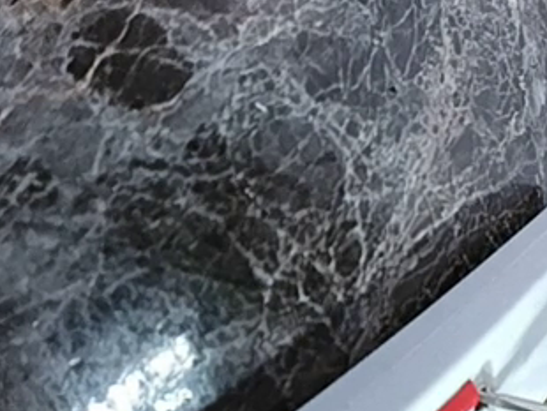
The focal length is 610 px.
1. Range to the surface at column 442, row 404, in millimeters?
around 107 mm
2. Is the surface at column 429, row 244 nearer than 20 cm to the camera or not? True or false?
true
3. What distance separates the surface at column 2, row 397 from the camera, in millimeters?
around 75 mm
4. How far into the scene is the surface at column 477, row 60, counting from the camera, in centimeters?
around 15 cm
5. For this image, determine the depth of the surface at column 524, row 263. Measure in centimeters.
around 14 cm
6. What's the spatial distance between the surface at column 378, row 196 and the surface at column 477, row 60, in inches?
around 2 in
